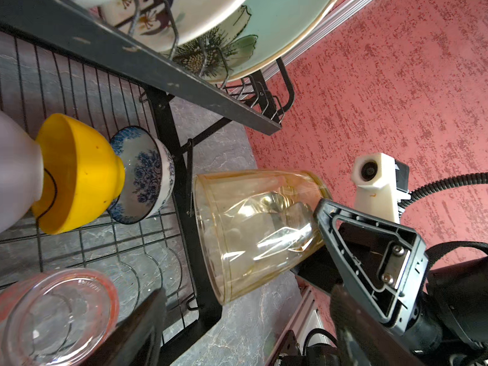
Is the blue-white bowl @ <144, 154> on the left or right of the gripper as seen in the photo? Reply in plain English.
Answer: The blue-white bowl @ <144, 154> lies to the gripper's left.
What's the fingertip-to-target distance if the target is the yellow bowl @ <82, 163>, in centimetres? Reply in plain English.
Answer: The yellow bowl @ <82, 163> is located 17.9 cm from the end effector's fingertips.
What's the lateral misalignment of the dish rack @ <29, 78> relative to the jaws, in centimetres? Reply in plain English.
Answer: To be in line with the dish rack @ <29, 78>, the fingertips should slide 28.0 cm to the left.
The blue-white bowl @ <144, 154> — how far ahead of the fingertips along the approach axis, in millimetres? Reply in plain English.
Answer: Counting only the direction the gripper points, the blue-white bowl @ <144, 154> is ahead of the jaw tips by 228 mm.
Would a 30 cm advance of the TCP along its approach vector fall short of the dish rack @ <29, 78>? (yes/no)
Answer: no
